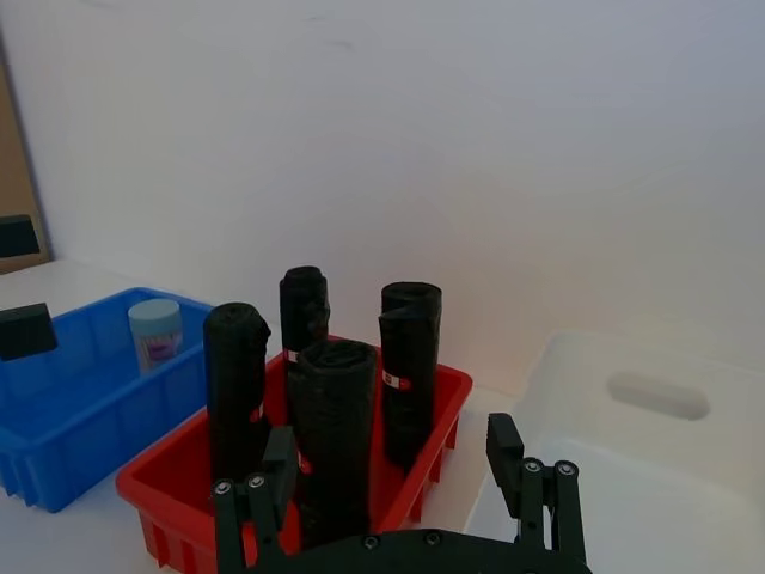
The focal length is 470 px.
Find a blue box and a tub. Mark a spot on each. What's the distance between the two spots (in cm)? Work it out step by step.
Blue box: pixel (66, 401), depth ≈ 47.2 cm
Tub: pixel (154, 335), depth ≈ 47.5 cm
Difference in the image plane ≈ 11.1 cm
Depth difference = 47.5 − 47.2 = 0.3 cm
Straight-line distance = √(difference in the image plane² + depth difference²) = √(11.1² + 0.3²) = 11.1 cm
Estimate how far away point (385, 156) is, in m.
0.495
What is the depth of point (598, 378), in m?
0.420
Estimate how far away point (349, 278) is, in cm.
56.8
